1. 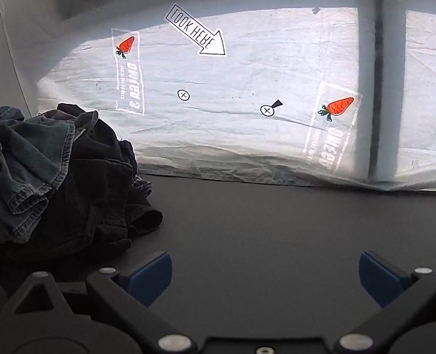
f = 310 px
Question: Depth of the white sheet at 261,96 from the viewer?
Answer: 57.4cm, roughly.

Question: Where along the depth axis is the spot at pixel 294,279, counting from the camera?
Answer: The camera is 37.6cm from the spot at pixel 294,279.

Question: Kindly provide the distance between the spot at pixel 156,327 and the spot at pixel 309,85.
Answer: Looks like 53.4cm.

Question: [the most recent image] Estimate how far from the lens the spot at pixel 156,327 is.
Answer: Roughly 6.3cm from the viewpoint.

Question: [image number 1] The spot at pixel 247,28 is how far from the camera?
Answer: Its depth is about 51.2cm.

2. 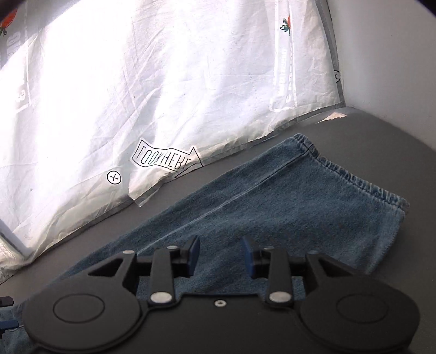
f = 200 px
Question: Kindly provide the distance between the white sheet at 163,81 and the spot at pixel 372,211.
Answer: It's about 33.6cm.

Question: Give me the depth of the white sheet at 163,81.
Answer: About 26.5cm from the camera.

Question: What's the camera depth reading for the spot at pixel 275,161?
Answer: It's roughly 29.3cm from the lens.

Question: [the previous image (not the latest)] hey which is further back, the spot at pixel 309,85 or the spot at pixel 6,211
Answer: The spot at pixel 309,85, I'd say.

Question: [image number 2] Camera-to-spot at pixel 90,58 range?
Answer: It's 19.8cm away.

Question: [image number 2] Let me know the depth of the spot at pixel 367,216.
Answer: Close to 18.5cm.

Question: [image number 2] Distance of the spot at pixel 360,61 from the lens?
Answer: I'd estimate 26.3cm.

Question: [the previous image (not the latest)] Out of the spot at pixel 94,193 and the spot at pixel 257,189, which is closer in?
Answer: It looks like the spot at pixel 94,193 is nearer.

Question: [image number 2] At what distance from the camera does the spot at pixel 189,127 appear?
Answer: 32.6cm from the camera.

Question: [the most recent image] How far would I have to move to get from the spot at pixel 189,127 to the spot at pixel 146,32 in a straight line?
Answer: Looks like 17.9cm.

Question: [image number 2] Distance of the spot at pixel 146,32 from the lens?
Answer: The camera is 21.0cm from the spot at pixel 146,32.

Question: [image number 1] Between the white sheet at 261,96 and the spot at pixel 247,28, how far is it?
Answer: Estimated: 13.6cm.

